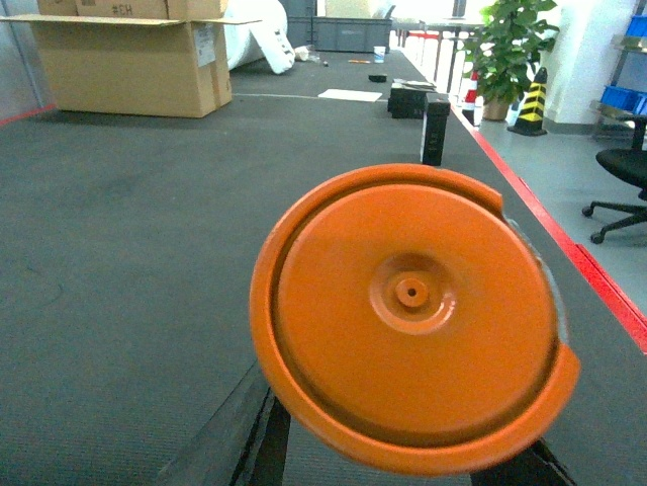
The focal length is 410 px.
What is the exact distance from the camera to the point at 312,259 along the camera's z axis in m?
0.065

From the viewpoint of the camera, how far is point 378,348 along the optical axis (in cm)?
6.5

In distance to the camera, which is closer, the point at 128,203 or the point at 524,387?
the point at 524,387

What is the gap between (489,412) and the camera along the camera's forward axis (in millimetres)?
63

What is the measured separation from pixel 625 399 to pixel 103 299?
54.5cm

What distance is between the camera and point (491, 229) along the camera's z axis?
6.4 cm

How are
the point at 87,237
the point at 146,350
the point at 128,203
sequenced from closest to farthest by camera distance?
the point at 146,350
the point at 87,237
the point at 128,203

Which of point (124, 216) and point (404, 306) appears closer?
point (404, 306)

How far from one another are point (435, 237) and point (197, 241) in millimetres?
562

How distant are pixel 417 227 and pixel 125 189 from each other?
0.785 meters

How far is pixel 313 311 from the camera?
66mm

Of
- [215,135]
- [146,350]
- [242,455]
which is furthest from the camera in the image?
[215,135]

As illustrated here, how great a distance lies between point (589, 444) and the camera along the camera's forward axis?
332 millimetres

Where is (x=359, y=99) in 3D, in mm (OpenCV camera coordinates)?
(99, -539, 1433)

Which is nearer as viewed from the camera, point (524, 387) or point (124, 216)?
point (524, 387)

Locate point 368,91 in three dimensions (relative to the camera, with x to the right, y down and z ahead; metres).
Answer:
(0.145, -0.625, 1.578)

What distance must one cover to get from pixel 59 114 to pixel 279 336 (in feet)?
4.700

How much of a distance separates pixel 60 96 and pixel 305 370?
1.447 m

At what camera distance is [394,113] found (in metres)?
1.206

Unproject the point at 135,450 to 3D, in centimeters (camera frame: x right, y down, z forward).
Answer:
(-15.3, 15.5, 31.6)

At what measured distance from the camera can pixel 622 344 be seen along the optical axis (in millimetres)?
427

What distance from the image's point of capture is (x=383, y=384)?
2.54 inches
